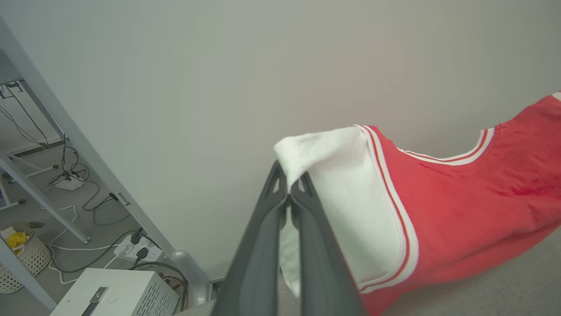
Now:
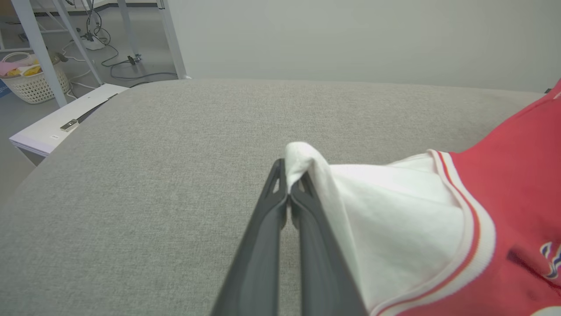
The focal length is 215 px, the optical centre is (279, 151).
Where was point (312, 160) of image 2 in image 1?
moved
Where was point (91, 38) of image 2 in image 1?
[68, 178]
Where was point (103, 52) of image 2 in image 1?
[83, 191]
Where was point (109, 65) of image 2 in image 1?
[91, 208]
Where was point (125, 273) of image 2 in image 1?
out of view
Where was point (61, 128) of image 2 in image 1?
out of view
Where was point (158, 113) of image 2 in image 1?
out of view
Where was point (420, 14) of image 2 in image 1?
[434, 123]
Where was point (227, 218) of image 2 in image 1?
out of view
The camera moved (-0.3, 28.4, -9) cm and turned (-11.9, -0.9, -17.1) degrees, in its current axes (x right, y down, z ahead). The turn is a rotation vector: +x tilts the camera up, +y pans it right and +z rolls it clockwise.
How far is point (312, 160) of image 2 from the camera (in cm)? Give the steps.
In image 1: it moved, so can't triangulate
Estimated depth ≈ 8.7 cm
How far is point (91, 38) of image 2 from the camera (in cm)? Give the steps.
In image 1: (68, 178)
Lens distortion: too large to triangulate
Estimated depth ≈ 149.3 cm
